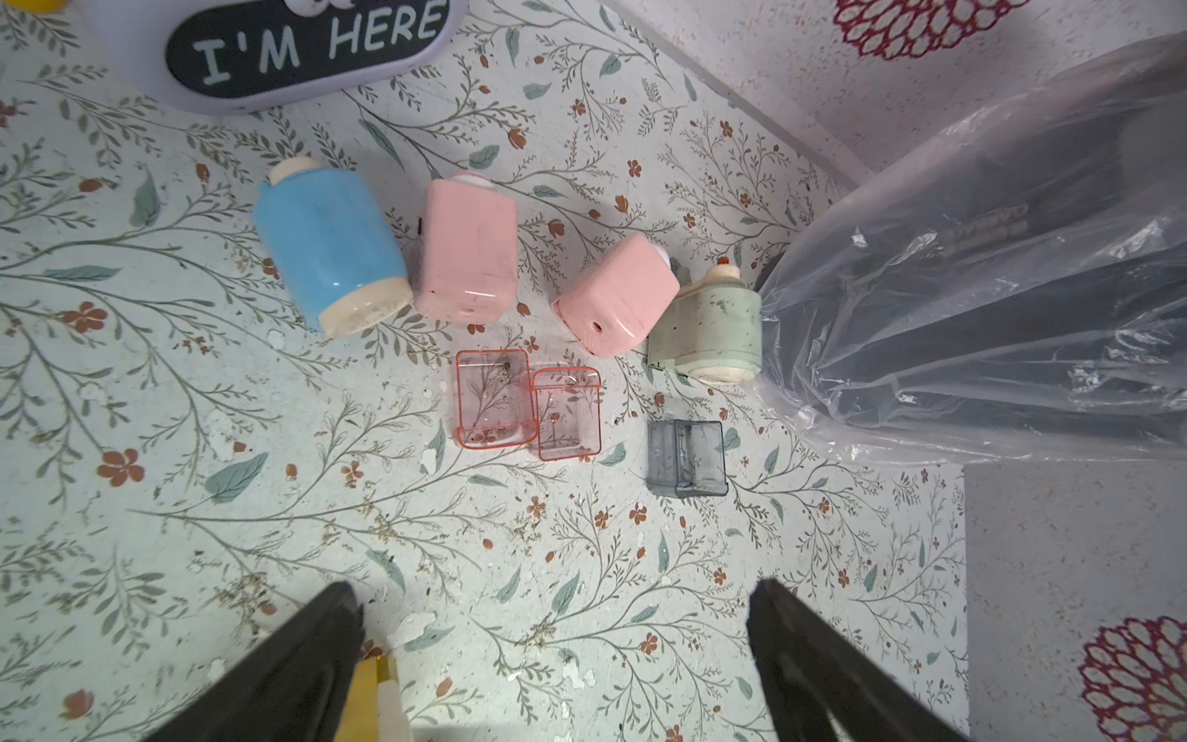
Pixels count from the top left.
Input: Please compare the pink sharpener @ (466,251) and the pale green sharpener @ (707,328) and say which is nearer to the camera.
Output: The pink sharpener
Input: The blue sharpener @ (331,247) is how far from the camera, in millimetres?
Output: 190 millimetres
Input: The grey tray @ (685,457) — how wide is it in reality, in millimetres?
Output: 60 millimetres
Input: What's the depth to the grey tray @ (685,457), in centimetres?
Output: 34.5 centimetres
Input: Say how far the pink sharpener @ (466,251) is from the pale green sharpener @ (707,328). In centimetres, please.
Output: 17.8 centimetres
